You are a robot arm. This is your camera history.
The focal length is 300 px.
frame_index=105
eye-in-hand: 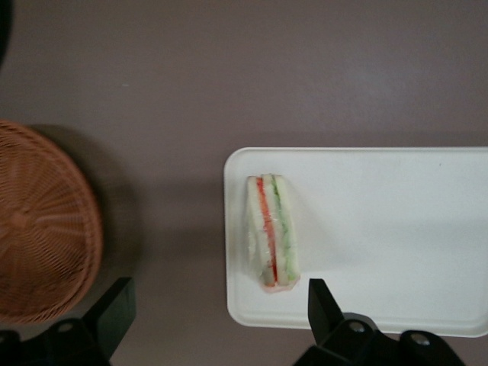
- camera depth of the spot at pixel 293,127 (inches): 15.4
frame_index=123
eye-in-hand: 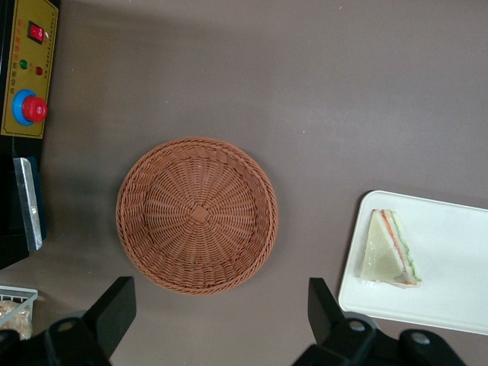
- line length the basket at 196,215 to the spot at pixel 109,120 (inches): 9.7
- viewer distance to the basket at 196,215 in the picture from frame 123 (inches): 22.5
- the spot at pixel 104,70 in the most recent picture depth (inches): 21.6
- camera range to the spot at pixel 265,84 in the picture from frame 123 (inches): 21.9
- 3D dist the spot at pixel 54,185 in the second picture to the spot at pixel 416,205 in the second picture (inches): 28.3
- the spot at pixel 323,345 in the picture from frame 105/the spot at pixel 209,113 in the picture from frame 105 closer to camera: spot at pixel 323,345 in the picture from frame 105
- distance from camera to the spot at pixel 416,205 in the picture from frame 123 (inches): 23.3
